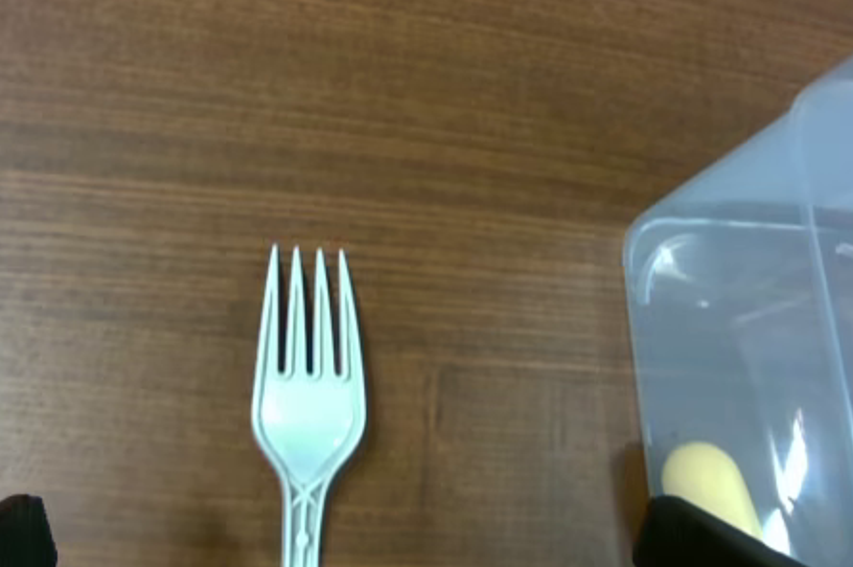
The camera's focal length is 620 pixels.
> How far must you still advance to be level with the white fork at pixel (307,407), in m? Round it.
Close to 0.06 m.
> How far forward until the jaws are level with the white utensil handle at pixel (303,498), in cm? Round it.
That'd be 4 cm.
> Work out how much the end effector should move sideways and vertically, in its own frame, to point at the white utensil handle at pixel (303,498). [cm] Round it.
The gripper should go 1 cm to the left and 4 cm down.
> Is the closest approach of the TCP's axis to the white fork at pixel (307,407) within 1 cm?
no
